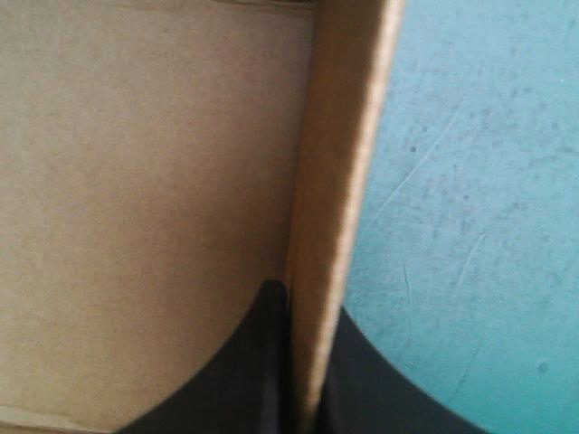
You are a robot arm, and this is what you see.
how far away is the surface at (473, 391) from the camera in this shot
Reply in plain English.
The surface at (473, 391) appears at a camera distance of 20.1cm.
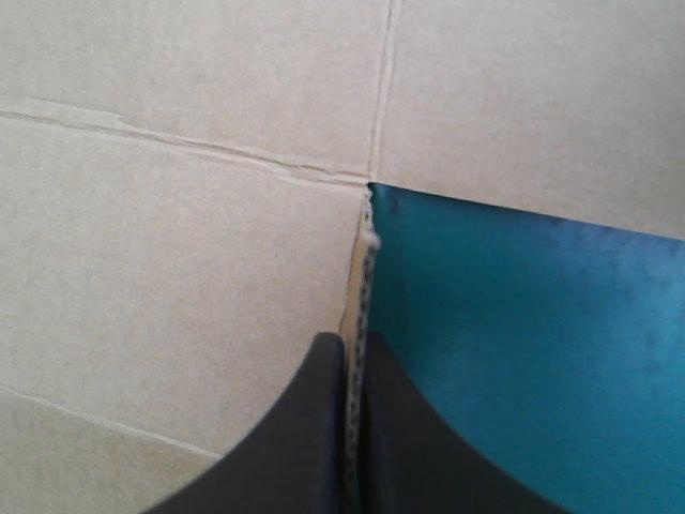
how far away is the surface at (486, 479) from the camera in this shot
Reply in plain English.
The surface at (486, 479) appears at a camera distance of 6.7cm.
